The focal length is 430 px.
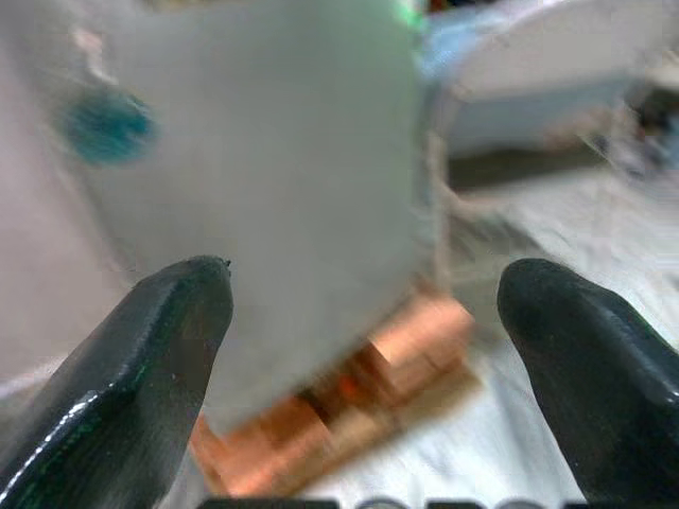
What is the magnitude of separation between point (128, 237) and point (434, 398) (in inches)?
27.02

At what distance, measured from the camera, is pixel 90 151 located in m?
0.39

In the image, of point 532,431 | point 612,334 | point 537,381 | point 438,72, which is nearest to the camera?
point 612,334

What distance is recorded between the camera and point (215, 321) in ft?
0.30

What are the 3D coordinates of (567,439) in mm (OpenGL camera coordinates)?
(42, -34, -79)

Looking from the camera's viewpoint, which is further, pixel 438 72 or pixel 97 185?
pixel 438 72

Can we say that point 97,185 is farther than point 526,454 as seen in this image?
No

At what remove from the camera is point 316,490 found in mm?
817

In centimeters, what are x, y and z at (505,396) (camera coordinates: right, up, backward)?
(35.8, -31.0, -93.3)

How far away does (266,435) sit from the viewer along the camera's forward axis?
2.762ft

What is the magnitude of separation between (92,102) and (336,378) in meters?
0.76

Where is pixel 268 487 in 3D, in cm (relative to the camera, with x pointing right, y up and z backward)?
(-13.1, -42.6, -78.2)

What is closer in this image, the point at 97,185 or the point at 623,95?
the point at 97,185

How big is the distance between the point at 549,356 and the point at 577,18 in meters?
0.75

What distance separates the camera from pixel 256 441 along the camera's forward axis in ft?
2.74

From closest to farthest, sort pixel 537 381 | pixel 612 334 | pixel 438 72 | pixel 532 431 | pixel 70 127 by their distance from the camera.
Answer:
pixel 612 334 < pixel 537 381 < pixel 70 127 < pixel 438 72 < pixel 532 431

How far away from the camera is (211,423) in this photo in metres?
0.66

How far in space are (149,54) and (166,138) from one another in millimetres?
77

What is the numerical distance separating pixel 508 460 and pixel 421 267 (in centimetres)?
41.0

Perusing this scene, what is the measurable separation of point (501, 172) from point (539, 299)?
87.5cm

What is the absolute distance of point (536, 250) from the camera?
1300mm

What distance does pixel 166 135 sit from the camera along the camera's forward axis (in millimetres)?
426

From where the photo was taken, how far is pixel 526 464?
0.82m
